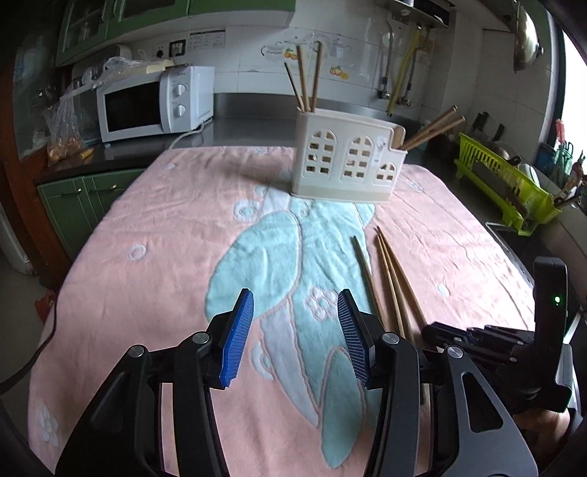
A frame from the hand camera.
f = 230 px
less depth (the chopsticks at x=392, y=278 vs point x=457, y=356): Point x=457, y=356.
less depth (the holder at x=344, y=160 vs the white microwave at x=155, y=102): The holder.
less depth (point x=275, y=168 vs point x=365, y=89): Point x=275, y=168.
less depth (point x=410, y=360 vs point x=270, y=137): Point x=410, y=360.
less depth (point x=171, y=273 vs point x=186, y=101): Point x=171, y=273.
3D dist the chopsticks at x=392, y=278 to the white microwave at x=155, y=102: 859 millimetres.
